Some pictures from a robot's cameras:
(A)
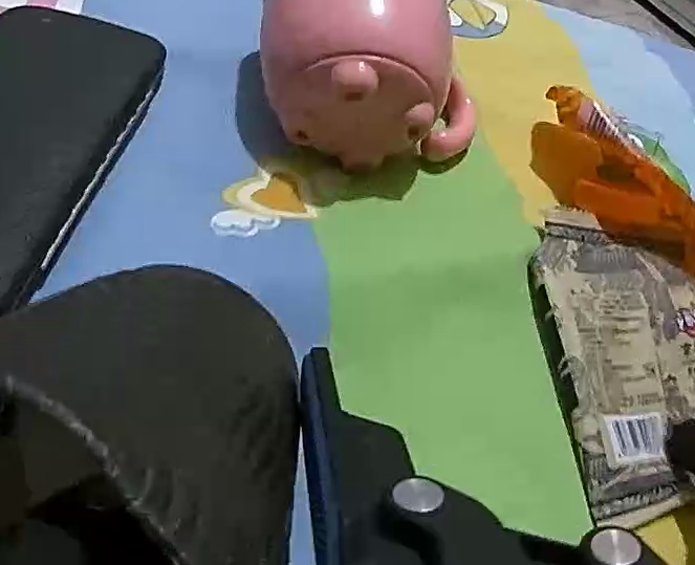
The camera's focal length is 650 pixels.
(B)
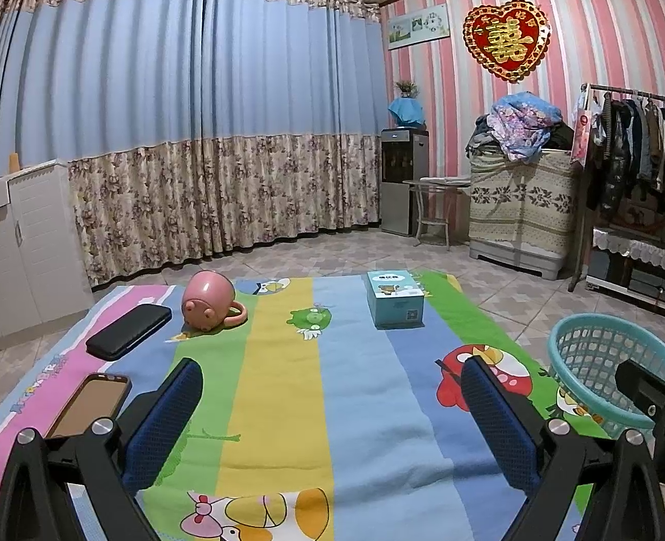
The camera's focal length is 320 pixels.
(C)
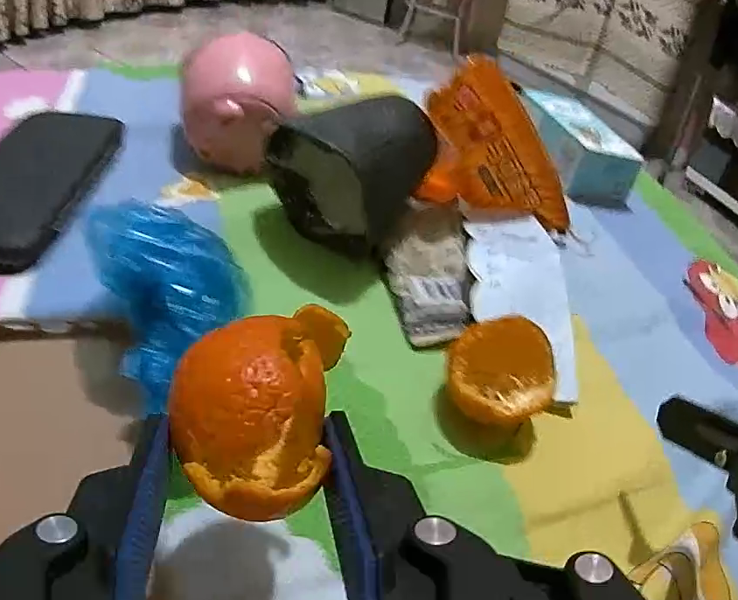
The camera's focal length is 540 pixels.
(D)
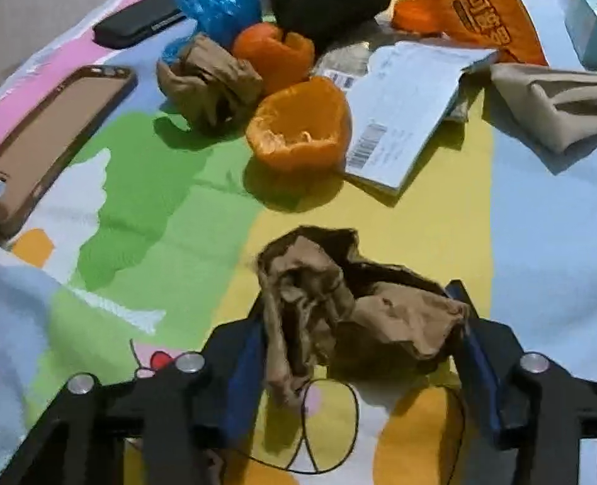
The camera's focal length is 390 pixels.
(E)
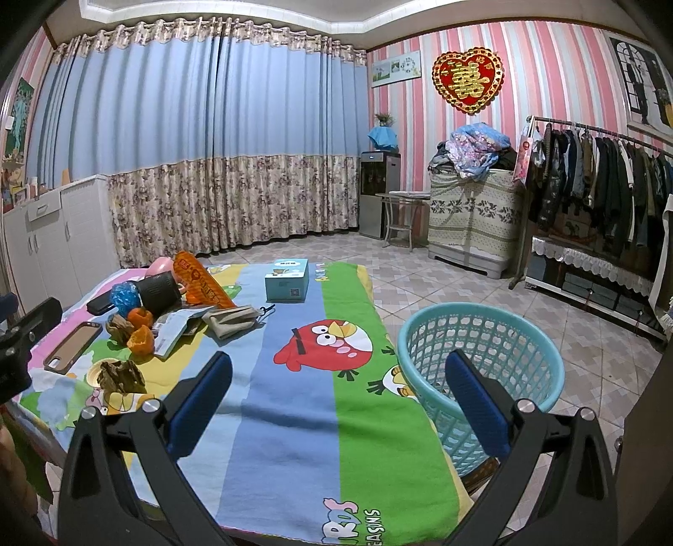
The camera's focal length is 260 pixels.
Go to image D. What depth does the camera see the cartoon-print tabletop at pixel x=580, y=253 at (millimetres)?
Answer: 132 mm
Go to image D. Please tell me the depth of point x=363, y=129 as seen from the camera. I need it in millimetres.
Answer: 178 mm
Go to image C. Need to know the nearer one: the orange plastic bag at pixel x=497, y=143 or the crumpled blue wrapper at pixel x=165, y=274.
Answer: the crumpled blue wrapper
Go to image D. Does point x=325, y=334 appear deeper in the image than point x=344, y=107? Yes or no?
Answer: no
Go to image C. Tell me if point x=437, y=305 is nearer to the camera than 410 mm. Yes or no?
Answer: yes
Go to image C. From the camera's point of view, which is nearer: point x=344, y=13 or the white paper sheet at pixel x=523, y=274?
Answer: the white paper sheet at pixel x=523, y=274
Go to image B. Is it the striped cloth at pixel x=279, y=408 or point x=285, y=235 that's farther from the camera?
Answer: point x=285, y=235
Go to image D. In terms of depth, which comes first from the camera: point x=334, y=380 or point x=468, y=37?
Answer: point x=334, y=380
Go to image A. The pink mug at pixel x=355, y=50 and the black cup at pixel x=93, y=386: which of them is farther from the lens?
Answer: the pink mug
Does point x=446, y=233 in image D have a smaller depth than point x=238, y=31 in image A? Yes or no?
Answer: yes
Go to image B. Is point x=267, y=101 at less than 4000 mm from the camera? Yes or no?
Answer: yes
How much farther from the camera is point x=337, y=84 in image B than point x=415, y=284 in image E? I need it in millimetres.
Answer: 900 mm
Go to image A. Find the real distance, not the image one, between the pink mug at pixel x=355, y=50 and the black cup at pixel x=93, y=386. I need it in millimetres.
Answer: 166 mm
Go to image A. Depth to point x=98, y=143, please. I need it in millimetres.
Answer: 204 mm
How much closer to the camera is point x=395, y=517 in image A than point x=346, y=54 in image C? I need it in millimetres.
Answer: 2018 mm
